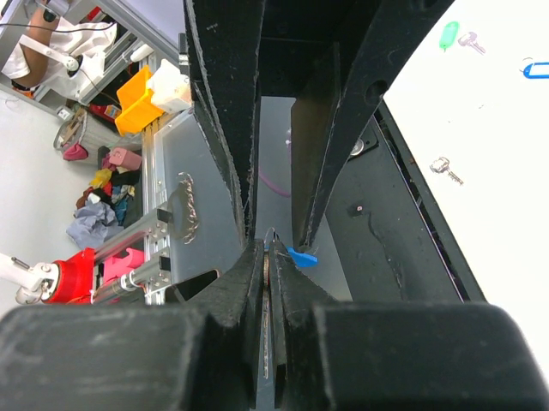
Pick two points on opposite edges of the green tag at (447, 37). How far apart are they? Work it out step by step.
Physical size ≈ 4.8 cm
Edges: (444, 49), (454, 21)
Apparent size = √((454 − 444)² + (49 − 21)²) = 30 px
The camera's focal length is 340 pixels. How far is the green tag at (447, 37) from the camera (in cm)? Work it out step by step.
Distance = focal length × physical size / apparent size = 340 × 4.8 / 30 = 54.4 cm
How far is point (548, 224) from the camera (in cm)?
38.2
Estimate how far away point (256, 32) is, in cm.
9.4
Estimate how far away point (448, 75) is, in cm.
50.5
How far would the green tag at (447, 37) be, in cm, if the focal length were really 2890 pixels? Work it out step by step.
Distance = focal length × physical size / apparent size = 2890 × 4.8 / 30 = 462.4 cm
